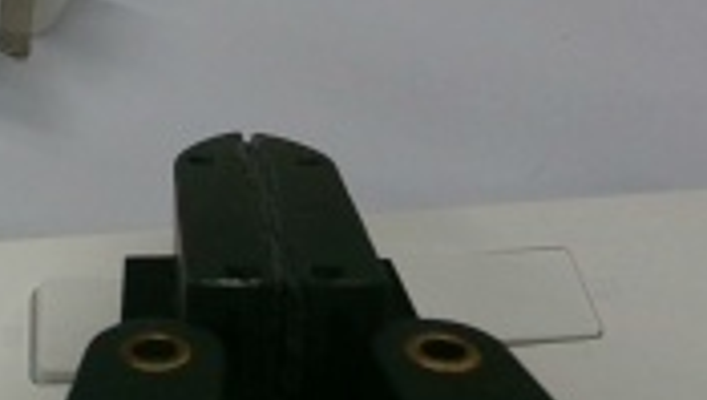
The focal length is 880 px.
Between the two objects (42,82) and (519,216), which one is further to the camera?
(42,82)

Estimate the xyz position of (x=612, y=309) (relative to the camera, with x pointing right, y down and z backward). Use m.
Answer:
(0.033, 0.014, -0.125)

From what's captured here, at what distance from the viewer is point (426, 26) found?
0.626ft

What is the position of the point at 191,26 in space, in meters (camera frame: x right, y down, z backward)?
(-0.034, -0.036, -0.181)

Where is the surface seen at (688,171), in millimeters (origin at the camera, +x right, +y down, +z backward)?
(60, -6, -176)

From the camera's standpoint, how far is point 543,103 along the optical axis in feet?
0.60

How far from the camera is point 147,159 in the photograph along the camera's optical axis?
15.8 centimetres

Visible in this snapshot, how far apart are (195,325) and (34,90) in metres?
0.10

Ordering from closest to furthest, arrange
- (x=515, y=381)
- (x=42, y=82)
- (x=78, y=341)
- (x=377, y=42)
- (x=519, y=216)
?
1. (x=515, y=381)
2. (x=78, y=341)
3. (x=519, y=216)
4. (x=42, y=82)
5. (x=377, y=42)

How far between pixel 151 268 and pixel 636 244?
0.07 meters

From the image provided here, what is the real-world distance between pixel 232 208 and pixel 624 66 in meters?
0.12

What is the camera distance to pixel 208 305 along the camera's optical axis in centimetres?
7.7

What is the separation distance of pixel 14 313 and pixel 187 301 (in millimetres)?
44

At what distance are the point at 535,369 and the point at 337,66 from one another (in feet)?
0.27

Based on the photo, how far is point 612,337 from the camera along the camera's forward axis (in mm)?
123

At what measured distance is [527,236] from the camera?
13.0 cm

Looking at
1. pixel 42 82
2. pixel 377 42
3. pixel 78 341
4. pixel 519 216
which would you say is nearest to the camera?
pixel 78 341

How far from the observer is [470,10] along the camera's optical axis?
0.20 m

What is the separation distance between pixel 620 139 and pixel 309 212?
10.5 centimetres

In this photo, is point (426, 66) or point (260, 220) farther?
point (426, 66)

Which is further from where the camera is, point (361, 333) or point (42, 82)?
point (42, 82)

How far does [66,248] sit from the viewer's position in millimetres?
116

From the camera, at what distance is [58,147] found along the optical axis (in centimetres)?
15.7
